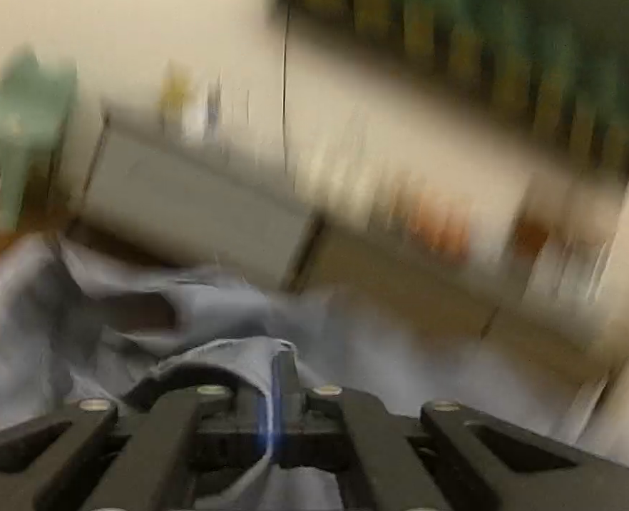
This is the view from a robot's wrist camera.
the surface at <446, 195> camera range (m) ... 1.8
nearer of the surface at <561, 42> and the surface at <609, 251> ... surface at <561, 42>
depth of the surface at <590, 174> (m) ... 1.7
